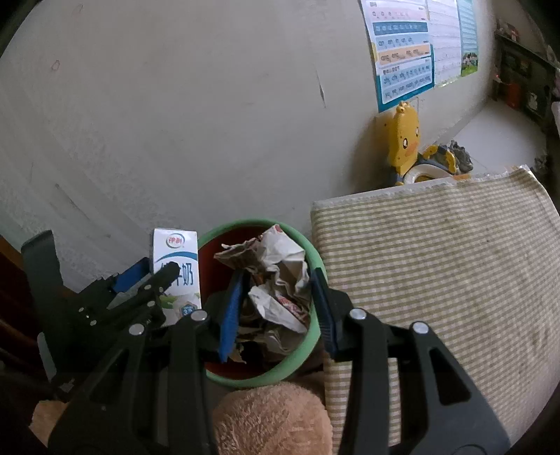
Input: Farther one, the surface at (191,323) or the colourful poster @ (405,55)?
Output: colourful poster @ (405,55)
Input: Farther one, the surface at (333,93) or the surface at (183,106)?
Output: surface at (333,93)
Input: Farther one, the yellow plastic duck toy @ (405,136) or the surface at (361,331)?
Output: yellow plastic duck toy @ (405,136)
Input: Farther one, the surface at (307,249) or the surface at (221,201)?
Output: surface at (221,201)
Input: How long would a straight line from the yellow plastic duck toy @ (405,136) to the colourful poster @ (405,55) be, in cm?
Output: 28.0
